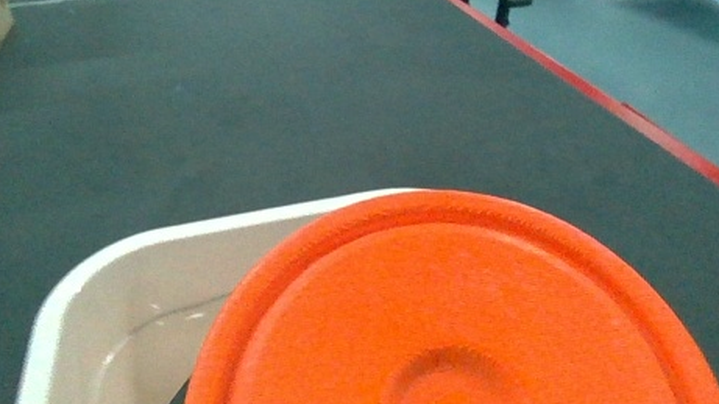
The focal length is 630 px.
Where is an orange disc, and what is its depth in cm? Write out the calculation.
Location: (439, 376)
Endpoints: (194, 374), (711, 374)
Size in pixels = 711 - 194 = 517 px
Actual size ≈ 5.2 cm
Depth = focal length * actual size / size in pixels = 630 * 5.2 / 517 = 6.3 cm
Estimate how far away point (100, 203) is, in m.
0.628
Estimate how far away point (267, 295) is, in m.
0.065
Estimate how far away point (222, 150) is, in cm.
71.4
